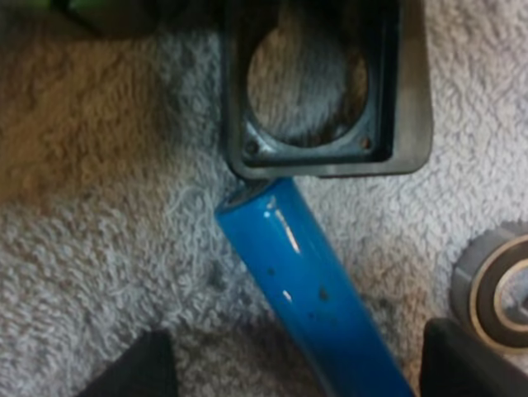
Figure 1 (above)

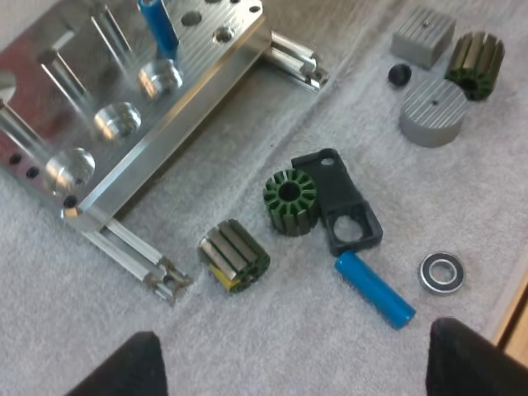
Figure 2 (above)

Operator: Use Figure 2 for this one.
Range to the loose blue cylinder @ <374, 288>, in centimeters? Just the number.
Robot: 35.9
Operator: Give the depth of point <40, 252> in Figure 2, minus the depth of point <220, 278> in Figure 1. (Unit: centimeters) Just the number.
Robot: 31.1
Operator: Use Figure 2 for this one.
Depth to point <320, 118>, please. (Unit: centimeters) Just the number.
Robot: 44.6
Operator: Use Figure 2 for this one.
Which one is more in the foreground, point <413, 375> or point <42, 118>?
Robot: point <413, 375>
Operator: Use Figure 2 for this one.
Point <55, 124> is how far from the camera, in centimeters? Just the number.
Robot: 40.8
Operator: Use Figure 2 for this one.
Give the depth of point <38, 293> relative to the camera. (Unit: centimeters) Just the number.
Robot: 41.0
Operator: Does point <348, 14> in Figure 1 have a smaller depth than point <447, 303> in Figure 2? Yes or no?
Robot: yes
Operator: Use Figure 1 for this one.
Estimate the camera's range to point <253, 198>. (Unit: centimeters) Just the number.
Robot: 9.6
